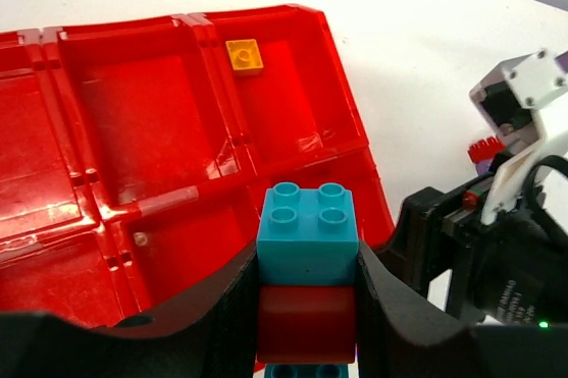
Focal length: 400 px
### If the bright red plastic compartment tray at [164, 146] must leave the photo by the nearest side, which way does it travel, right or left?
Left.

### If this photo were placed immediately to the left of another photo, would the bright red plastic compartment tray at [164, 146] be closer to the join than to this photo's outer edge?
No.

